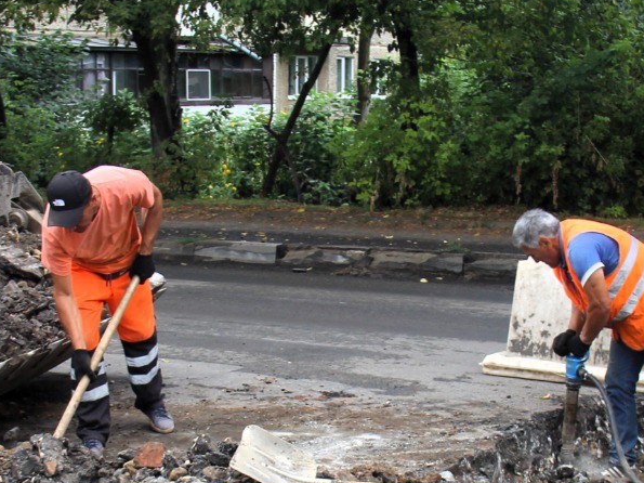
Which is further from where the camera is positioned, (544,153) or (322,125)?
(322,125)

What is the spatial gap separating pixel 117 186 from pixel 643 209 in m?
10.2

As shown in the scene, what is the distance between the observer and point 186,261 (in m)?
13.4

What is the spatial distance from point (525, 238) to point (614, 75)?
925 cm

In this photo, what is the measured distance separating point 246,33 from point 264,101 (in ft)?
68.5

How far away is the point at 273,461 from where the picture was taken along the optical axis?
5337mm

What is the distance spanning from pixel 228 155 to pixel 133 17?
3.47 m

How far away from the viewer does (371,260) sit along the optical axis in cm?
1290

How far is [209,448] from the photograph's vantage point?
219 inches

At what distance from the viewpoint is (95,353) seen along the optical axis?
19.9 ft

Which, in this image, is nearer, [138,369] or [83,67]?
[138,369]

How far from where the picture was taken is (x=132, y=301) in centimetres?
652

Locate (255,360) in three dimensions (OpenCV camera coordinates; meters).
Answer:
(-0.44, 0.80, 8.38)

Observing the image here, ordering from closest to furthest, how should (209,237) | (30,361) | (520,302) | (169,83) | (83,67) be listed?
(30,361), (520,302), (209,237), (169,83), (83,67)

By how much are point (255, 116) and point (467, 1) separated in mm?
5449

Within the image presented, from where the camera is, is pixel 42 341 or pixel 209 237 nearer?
pixel 42 341

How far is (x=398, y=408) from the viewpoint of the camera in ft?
23.2

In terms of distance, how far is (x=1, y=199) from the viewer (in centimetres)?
739

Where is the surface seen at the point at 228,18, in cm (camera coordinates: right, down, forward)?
(-107, -255, 1448)

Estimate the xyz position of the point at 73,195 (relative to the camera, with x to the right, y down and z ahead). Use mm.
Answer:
(-1201, -223, 5993)

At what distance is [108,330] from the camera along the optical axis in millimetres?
6216

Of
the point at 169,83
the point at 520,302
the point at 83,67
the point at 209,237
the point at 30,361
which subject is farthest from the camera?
the point at 83,67

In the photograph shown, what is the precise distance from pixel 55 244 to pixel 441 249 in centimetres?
731
